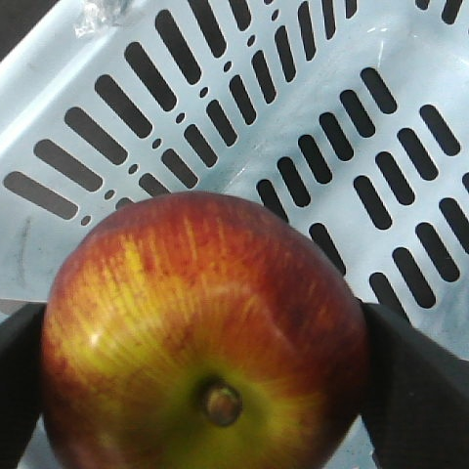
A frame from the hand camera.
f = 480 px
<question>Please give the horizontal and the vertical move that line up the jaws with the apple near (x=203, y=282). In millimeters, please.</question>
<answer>right by 0 and up by 30</answer>
